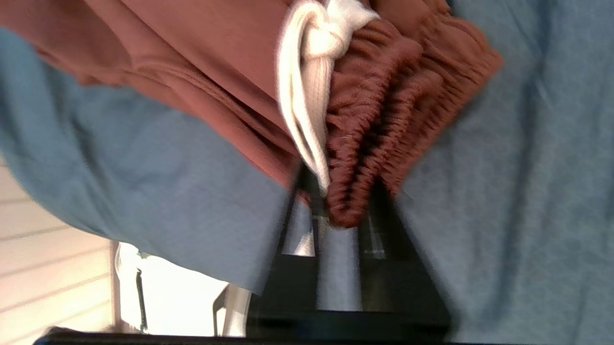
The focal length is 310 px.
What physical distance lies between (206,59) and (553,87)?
17.5cm

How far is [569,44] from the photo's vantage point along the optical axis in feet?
0.426

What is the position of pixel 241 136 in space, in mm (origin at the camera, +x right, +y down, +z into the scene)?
(-41, -22, 186)

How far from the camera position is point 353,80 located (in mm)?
119

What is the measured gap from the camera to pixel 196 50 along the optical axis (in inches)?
7.03

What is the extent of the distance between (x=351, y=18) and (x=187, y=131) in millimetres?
200

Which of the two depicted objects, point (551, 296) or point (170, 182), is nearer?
point (551, 296)

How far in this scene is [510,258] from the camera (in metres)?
0.157

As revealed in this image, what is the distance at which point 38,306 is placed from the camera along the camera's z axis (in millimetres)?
898

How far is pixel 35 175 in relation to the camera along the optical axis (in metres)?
0.412

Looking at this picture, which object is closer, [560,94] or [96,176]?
[560,94]

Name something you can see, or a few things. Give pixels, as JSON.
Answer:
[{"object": "waistband", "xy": [383, 96]}]

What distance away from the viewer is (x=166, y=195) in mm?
304

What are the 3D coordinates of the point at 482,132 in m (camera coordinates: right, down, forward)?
(0.086, -0.021, 0.153)

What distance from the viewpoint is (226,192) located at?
0.264 metres

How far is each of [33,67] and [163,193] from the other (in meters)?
0.257

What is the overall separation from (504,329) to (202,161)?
0.808 ft
